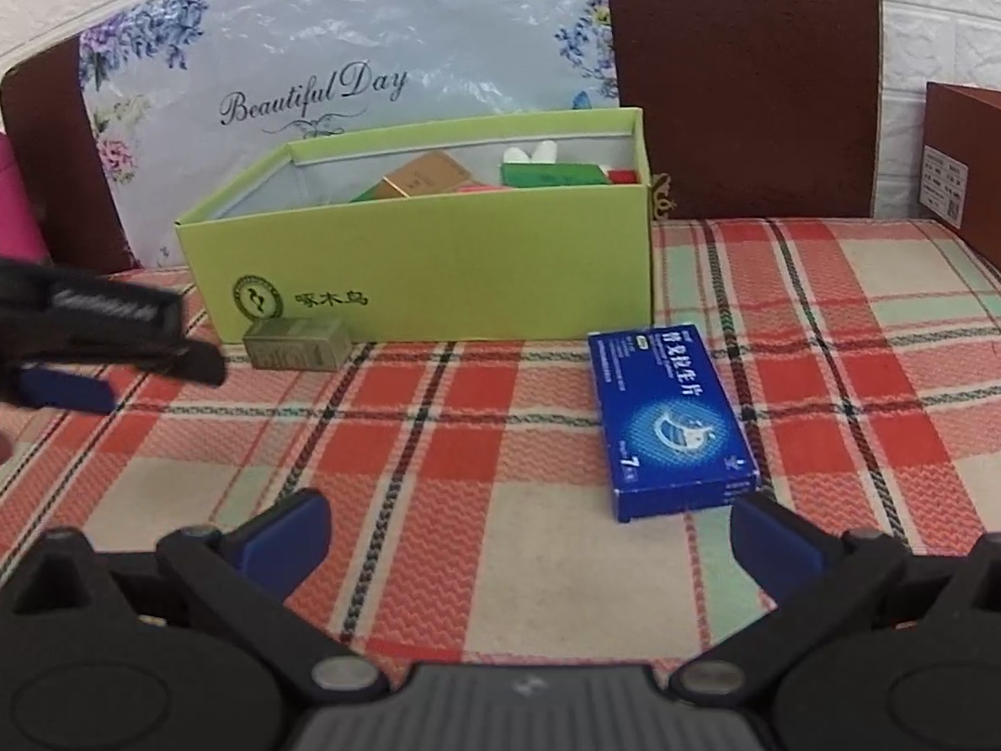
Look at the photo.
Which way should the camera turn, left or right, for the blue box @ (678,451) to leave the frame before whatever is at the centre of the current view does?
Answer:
left
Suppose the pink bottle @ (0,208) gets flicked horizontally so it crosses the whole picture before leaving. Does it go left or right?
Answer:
right
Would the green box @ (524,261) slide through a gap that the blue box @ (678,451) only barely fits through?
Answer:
no
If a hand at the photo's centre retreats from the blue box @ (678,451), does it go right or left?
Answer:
left
